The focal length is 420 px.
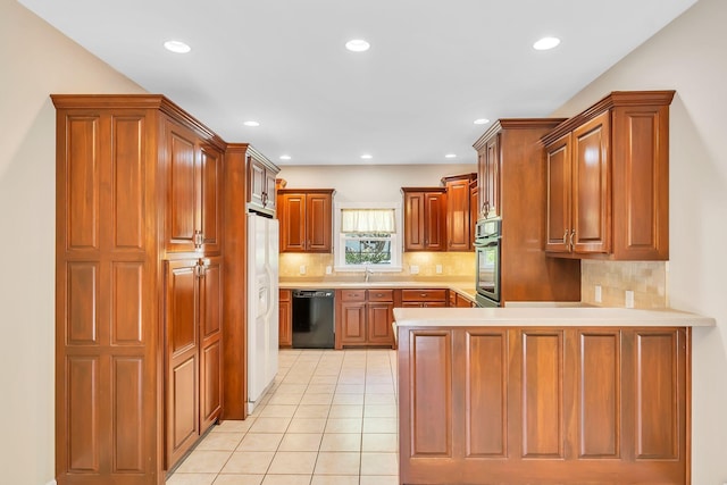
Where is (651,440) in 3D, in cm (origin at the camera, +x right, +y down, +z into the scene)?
(166, 114, 240)

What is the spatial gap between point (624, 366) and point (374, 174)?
4.59 meters

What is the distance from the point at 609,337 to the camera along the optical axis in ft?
7.86

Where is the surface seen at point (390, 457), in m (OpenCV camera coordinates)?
(0.18, 1.46, 2.83)

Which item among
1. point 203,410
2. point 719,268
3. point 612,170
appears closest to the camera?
point 719,268

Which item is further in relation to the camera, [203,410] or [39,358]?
[203,410]

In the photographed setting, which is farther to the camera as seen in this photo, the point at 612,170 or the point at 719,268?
the point at 612,170

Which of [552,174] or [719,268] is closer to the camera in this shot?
[719,268]

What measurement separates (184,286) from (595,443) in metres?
2.68

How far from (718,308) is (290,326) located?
4711mm

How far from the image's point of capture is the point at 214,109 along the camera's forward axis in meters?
3.83

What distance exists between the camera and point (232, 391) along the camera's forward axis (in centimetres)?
346

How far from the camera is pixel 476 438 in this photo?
2.45m

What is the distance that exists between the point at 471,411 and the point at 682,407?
1.18 m

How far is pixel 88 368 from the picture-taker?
2367 millimetres

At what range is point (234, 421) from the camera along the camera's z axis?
3.42 m

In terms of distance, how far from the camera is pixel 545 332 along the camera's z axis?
2.42 m

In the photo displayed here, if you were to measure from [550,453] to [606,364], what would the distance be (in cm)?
62

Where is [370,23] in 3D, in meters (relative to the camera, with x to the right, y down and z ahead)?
(0.04, -1.24, 2.36)

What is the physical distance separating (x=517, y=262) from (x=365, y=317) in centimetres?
277

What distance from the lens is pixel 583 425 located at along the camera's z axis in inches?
95.3

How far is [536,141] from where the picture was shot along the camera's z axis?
3.45m

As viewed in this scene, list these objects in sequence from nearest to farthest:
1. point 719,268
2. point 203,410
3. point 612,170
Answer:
point 719,268 → point 612,170 → point 203,410
